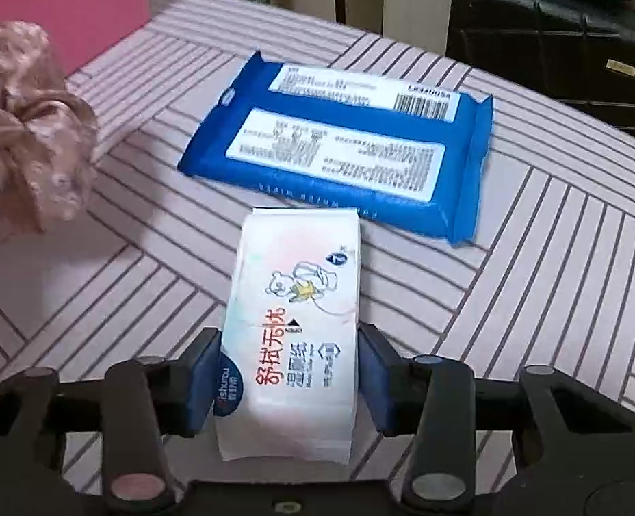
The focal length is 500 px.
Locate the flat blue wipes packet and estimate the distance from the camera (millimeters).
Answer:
(342, 148), 212 millimeters

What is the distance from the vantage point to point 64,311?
18.3cm

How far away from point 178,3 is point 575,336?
1.121 ft

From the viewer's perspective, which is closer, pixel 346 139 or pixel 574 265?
pixel 574 265

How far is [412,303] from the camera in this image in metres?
0.184

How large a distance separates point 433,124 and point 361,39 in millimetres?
115

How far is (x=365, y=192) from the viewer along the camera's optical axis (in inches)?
7.83

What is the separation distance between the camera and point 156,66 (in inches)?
11.24

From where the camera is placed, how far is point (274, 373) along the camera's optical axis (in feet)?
0.449

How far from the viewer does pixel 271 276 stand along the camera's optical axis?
0.157 meters

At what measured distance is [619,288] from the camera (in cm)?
18.3

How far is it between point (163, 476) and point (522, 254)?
172 mm

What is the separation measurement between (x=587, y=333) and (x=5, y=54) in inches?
9.36

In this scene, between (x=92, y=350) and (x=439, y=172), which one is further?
(x=439, y=172)

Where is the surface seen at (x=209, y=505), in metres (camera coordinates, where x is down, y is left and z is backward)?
(0.030, 0.012, -0.055)

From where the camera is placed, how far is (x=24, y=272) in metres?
0.195

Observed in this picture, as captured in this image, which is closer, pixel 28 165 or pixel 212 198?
pixel 28 165

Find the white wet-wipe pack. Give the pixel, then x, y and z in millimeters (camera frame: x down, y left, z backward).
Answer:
(294, 333), at (21, 6, -144)

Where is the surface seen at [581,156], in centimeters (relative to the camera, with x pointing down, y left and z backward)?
(-4.9, -13.4, -22.9)
